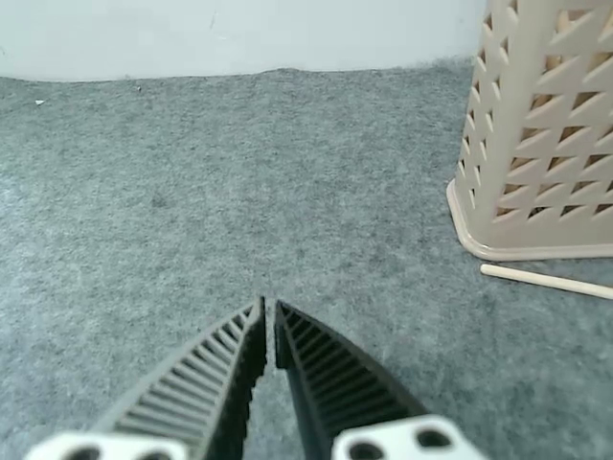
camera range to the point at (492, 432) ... 17.2 cm
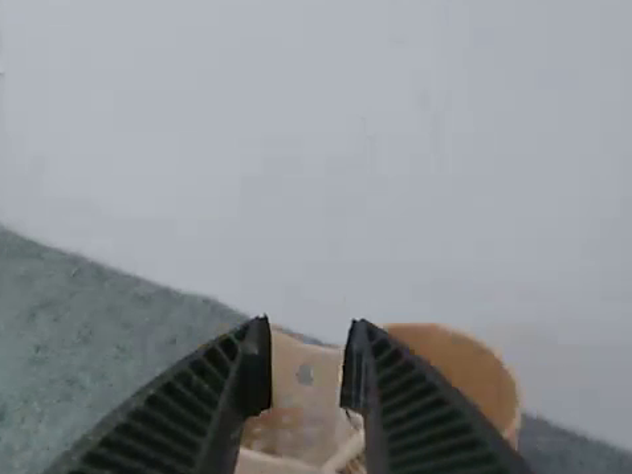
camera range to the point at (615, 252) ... 41.7 cm
